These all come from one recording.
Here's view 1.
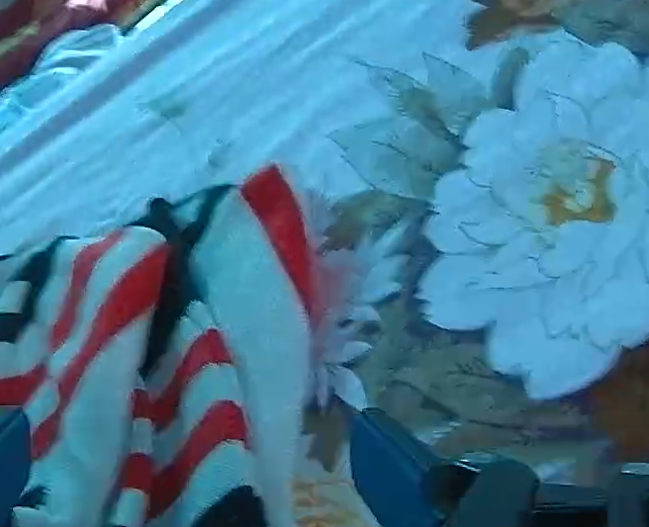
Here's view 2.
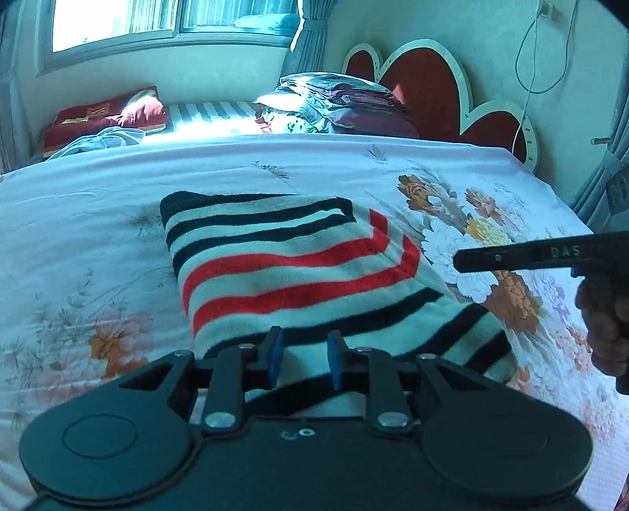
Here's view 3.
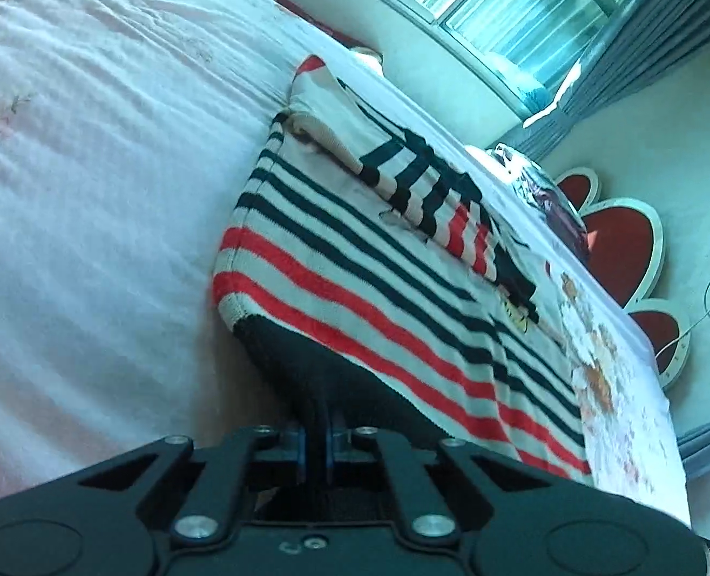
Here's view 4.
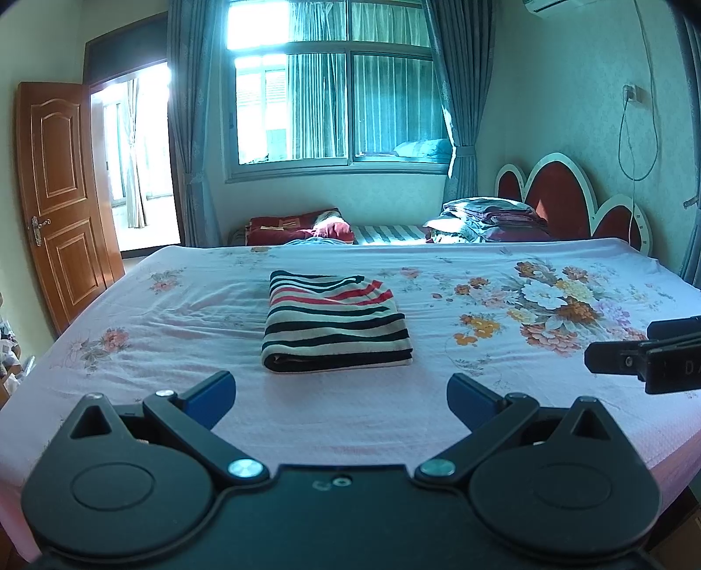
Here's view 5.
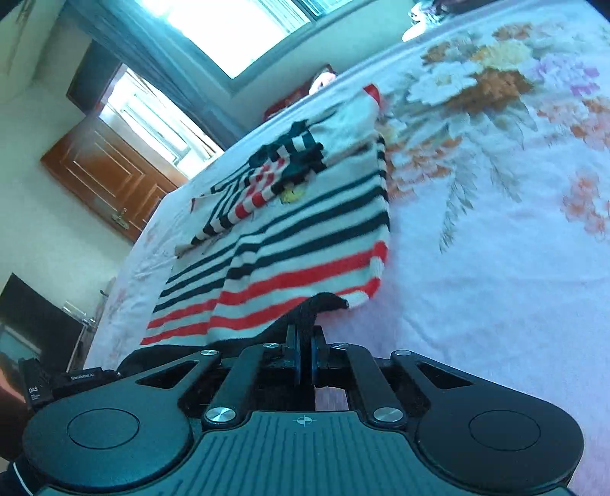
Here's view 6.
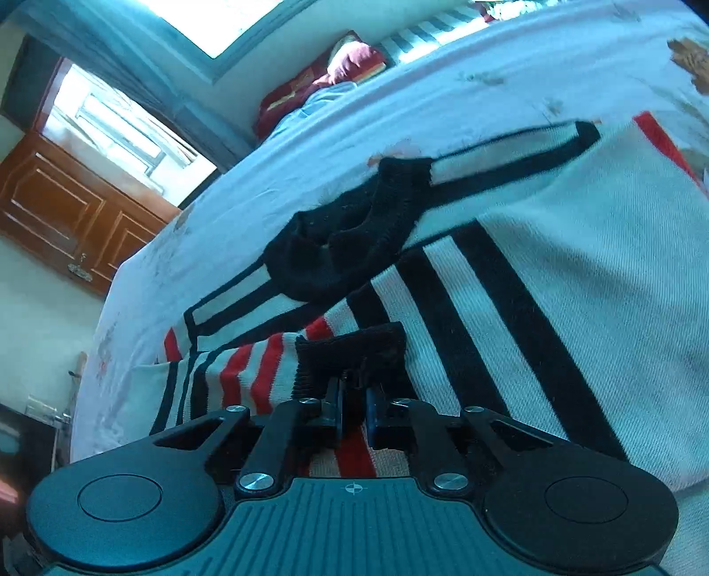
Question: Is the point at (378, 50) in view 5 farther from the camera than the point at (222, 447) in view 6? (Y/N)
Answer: Y

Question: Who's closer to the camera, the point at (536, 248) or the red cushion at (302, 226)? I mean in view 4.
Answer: the point at (536, 248)

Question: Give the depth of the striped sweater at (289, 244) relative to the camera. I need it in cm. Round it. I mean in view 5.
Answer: around 32 cm

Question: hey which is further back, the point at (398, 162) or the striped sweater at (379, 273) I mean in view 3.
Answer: the point at (398, 162)

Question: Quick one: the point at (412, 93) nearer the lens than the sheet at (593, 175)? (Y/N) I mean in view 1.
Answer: N

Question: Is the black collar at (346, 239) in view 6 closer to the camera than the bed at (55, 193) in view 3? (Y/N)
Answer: N

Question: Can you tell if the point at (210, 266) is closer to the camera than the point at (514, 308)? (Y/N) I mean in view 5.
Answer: N

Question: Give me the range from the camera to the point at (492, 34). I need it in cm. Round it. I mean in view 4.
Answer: around 170 cm

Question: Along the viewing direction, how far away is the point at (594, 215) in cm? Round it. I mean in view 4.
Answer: around 130 cm

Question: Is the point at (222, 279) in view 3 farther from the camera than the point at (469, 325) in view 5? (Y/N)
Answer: Y

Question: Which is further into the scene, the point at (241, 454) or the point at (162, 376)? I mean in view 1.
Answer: the point at (162, 376)

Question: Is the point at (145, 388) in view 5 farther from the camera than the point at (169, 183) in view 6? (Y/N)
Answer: N

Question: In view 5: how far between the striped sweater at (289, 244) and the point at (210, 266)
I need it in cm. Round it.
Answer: around 17 cm

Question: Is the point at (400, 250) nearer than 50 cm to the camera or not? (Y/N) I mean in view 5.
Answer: Y

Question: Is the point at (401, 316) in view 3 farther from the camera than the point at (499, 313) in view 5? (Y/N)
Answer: Y

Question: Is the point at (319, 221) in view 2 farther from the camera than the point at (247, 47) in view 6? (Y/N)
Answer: N

